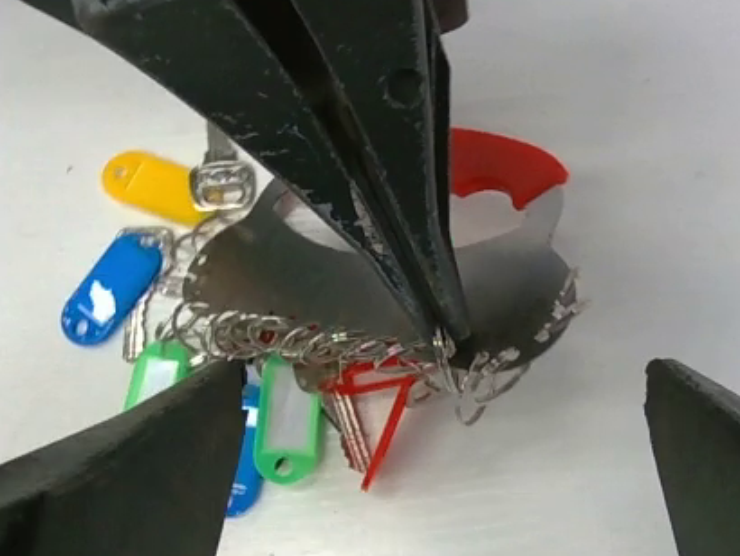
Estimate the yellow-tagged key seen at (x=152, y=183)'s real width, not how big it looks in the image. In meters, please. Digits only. 0.022
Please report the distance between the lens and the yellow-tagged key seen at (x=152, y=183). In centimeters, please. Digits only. 27.6
